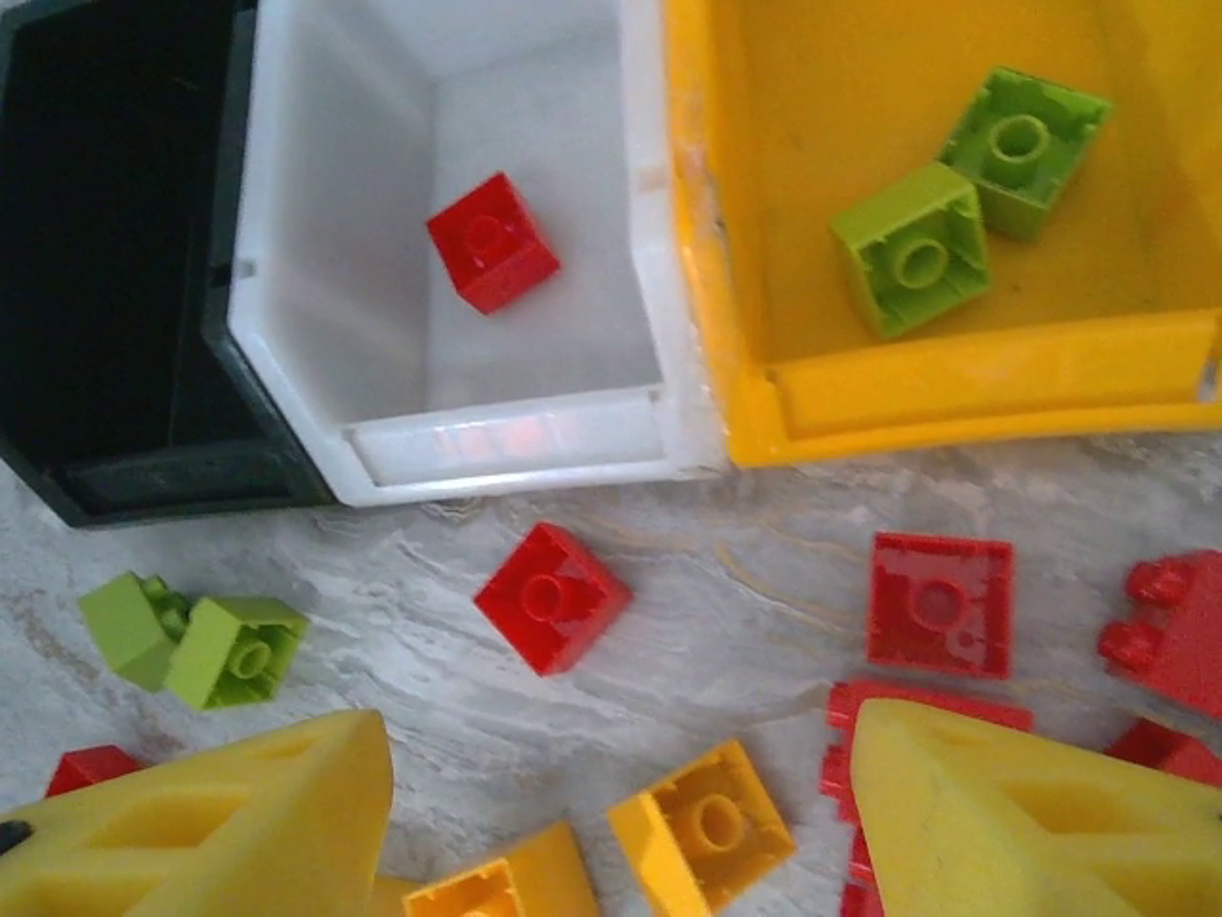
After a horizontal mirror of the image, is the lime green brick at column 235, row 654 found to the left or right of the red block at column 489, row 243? right
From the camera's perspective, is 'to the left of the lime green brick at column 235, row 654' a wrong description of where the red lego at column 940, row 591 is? yes
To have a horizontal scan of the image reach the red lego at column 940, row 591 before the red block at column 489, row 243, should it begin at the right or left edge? right
